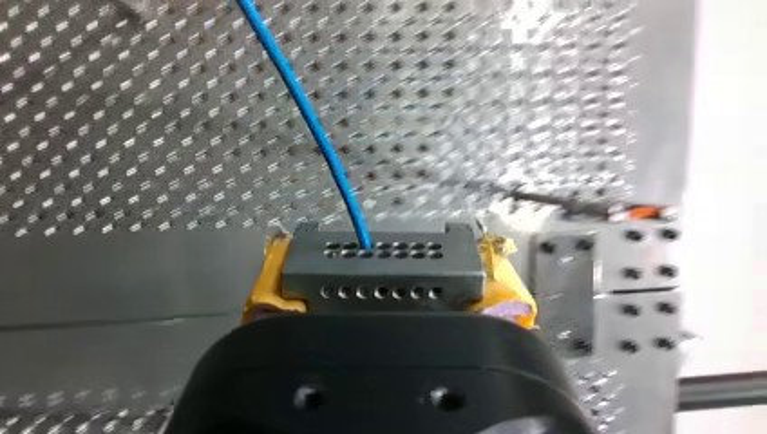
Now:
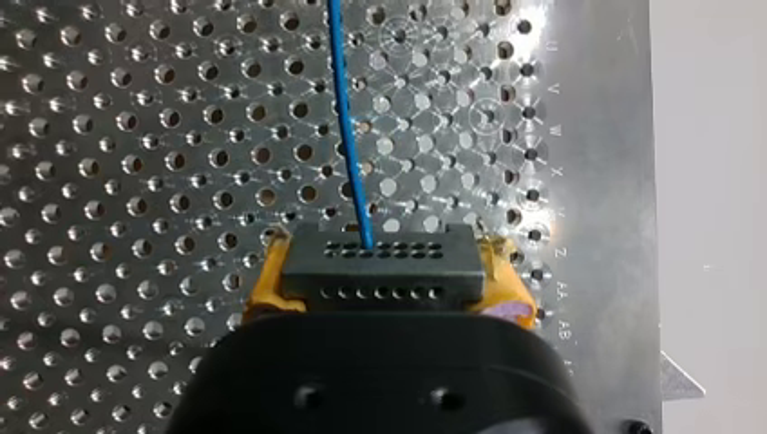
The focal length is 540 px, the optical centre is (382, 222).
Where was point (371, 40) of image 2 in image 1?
out of view
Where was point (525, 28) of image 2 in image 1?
out of view
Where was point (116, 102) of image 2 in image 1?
out of view
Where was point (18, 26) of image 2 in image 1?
out of view
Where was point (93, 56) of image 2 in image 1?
out of view
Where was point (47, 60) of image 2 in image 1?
out of view
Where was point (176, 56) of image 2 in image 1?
out of view
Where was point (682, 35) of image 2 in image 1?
out of view
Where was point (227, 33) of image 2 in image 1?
out of view
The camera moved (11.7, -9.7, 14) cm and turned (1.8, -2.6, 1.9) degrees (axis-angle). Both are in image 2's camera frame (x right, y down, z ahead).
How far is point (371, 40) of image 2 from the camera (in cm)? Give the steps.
Same point in image 1: out of view, so can't triangulate
Depth by eye ≈ 25.4 cm
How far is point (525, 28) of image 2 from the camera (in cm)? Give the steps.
Same point in image 1: out of view, so can't triangulate
Depth by eye ≈ 25.8 cm
